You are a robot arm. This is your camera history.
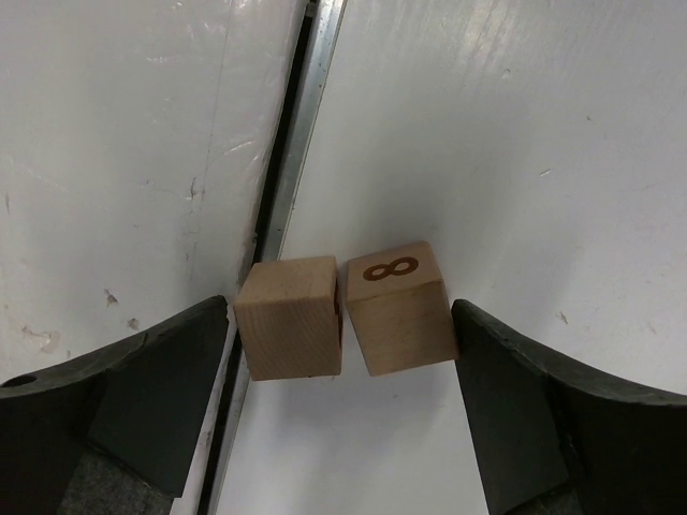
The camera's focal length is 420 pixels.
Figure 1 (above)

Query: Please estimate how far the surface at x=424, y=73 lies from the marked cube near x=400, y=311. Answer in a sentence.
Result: Between the surface at x=424, y=73 and the marked cube near x=400, y=311, the distance is 0.071 meters.
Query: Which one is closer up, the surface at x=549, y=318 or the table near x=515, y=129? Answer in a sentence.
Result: From the camera's viewpoint, the closer of the surface at x=549, y=318 and the table near x=515, y=129 is the table near x=515, y=129.
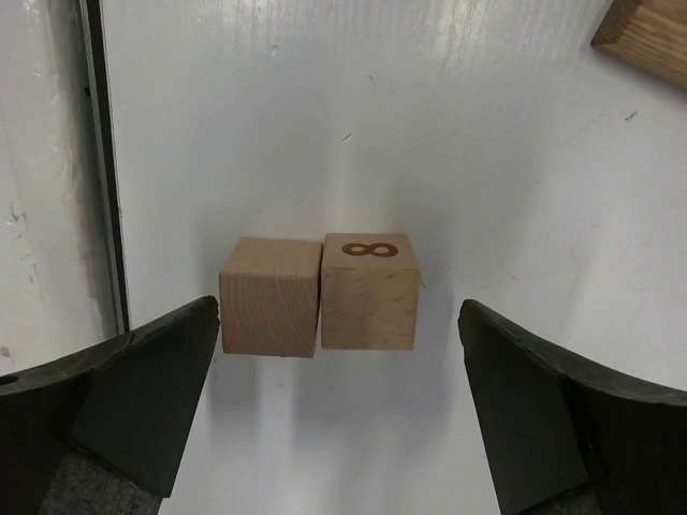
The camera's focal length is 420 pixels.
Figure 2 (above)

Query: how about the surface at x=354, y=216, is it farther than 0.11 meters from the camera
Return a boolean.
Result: true
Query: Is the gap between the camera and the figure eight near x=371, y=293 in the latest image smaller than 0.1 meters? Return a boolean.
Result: false
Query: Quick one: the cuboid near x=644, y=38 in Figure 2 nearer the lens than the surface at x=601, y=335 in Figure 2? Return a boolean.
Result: true
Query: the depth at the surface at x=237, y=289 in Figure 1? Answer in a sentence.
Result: The camera is separated from the surface at x=237, y=289 in Figure 1 by 0.153 meters.
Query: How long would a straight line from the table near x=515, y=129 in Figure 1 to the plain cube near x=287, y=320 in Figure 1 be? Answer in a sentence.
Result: The estimated distance from the plain cube near x=287, y=320 in Figure 1 to the table near x=515, y=129 in Figure 1 is 0.092 meters.
